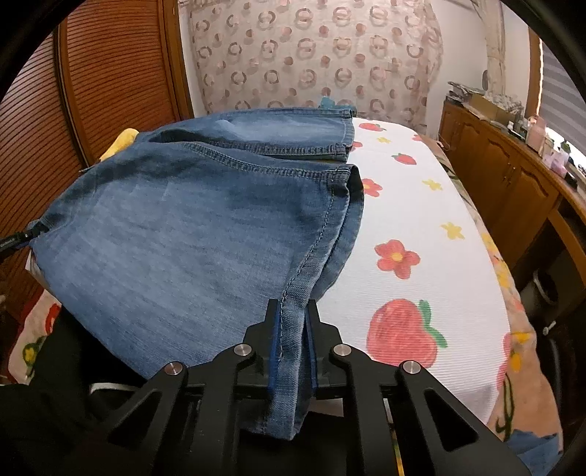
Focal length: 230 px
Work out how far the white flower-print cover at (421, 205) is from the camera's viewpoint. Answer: 21.4 cm
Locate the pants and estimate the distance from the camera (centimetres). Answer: (183, 227), 19.5 cm
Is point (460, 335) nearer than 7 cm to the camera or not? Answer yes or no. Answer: no
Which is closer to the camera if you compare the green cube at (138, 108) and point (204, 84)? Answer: not in frame
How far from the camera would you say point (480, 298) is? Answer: 13.8 cm
